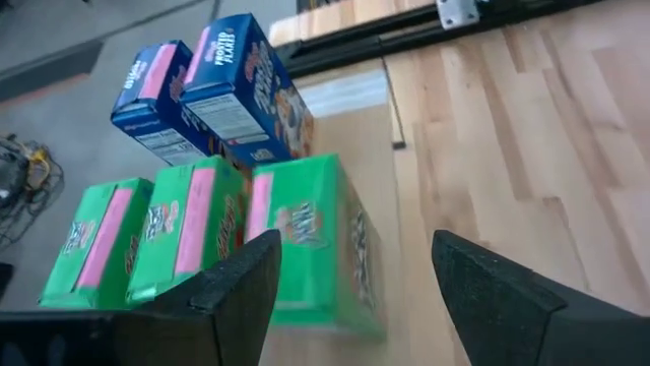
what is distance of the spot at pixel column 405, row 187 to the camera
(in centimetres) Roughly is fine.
About 42 centimetres.
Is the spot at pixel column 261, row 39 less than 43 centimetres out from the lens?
yes
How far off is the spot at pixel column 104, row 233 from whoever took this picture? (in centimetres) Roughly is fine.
I'd say 17 centimetres.
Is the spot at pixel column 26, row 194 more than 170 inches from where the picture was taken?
no
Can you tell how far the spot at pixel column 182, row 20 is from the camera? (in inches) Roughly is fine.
Somewhere near 104 inches.
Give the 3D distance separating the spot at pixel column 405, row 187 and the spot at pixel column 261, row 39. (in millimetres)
259 millimetres or so.
